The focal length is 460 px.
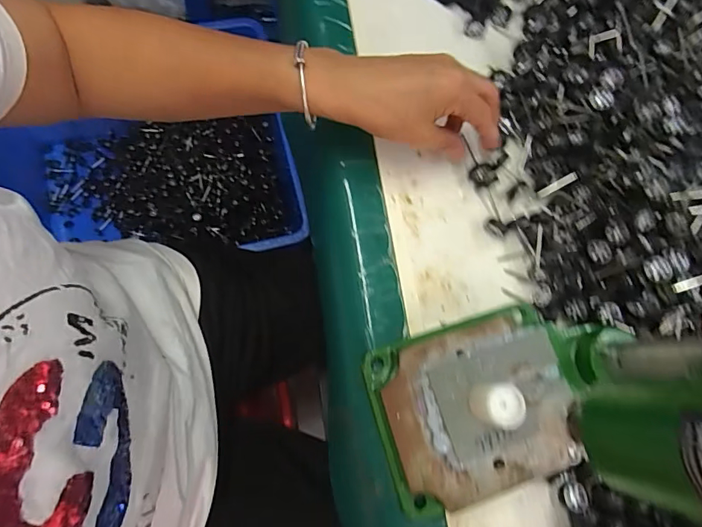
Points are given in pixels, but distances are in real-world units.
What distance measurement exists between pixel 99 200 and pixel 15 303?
40.15 inches

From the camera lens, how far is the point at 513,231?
0.386 meters

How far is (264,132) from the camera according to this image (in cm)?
111.6

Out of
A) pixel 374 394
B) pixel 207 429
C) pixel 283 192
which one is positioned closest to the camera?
pixel 374 394

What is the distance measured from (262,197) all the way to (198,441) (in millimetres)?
745

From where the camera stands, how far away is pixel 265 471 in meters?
0.539

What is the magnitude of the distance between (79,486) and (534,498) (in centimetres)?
29.9

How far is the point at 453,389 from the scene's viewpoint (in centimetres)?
32.6

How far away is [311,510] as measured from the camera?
0.532m

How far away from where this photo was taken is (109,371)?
11.18 inches

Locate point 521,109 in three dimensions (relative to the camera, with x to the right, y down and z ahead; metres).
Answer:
(0.149, -0.135, 0.392)

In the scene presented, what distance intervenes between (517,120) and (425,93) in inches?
4.93

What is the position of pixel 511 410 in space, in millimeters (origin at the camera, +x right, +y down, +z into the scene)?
(99, 90, 295)

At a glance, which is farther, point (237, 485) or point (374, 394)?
point (237, 485)

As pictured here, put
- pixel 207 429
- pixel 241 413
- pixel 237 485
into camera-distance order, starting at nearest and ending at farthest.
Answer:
1. pixel 207 429
2. pixel 237 485
3. pixel 241 413

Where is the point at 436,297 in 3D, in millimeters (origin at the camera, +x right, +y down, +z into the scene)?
(69, 26, 376)

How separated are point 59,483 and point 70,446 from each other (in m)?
0.017

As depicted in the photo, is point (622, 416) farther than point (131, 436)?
No

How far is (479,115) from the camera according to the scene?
34.0 centimetres

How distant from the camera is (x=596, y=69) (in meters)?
0.383

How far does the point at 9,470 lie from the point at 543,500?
0.334 m

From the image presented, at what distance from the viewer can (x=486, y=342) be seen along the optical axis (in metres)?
0.339
